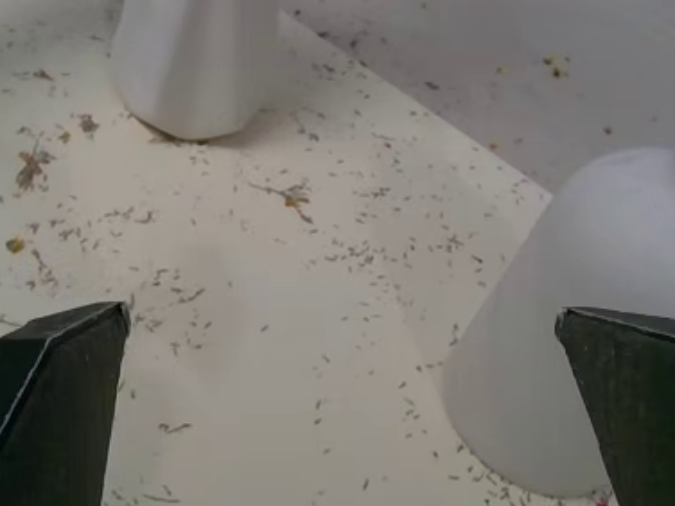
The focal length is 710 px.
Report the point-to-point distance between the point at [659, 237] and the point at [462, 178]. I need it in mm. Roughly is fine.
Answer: About 186 millimeters
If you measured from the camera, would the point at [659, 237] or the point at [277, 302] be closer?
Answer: The point at [659, 237]
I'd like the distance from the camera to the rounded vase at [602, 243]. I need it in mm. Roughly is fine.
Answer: About 203 millimeters
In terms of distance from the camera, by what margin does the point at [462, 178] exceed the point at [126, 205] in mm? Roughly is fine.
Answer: About 83 millimeters
